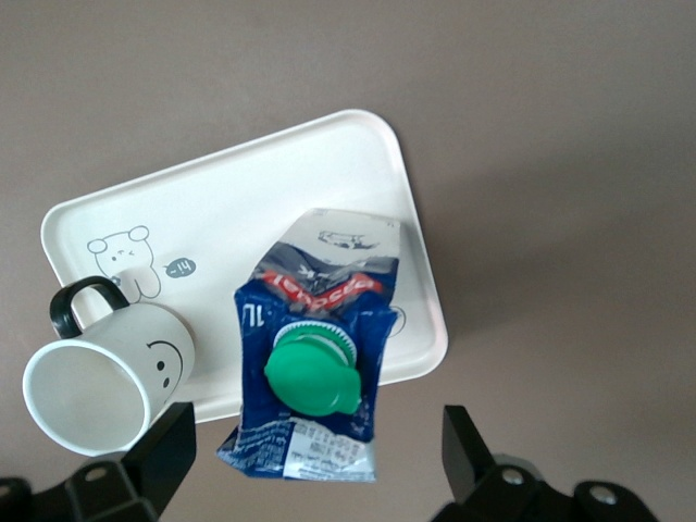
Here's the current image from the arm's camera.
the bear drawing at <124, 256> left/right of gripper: left
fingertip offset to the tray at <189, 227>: left 121 mm / up 67 mm / forward 194 mm
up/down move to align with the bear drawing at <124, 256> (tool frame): up 42 mm
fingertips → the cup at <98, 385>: 275 mm
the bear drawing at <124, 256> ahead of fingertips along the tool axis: 205 mm
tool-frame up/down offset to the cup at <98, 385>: down 64 mm
